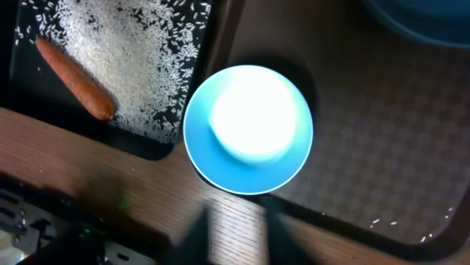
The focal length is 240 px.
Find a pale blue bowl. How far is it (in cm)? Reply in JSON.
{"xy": [245, 179], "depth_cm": 24.6}
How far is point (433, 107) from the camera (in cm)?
23.2
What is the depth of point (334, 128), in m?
0.25
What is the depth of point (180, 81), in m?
0.27
